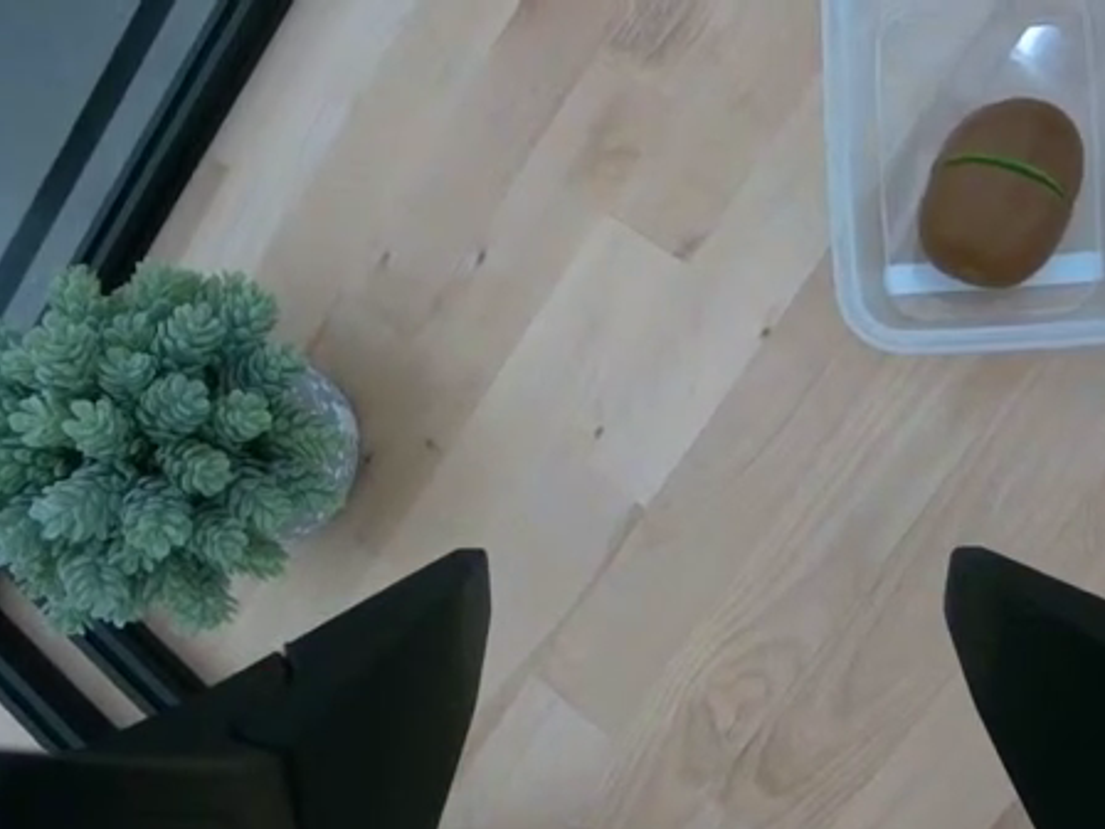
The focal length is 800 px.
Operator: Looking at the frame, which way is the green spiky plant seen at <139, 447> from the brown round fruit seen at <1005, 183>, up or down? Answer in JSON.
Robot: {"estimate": "down"}
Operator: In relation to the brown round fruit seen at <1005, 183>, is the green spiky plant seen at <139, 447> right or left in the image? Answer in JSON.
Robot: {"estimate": "left"}
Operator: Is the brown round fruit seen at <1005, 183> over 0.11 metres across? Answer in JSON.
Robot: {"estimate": false}
